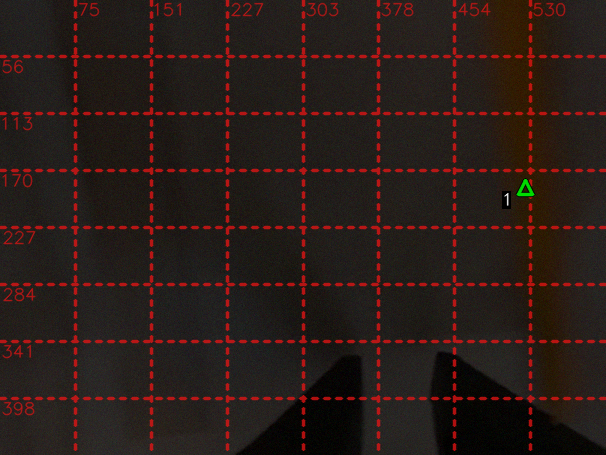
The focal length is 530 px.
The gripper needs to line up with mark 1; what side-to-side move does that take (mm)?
right 20

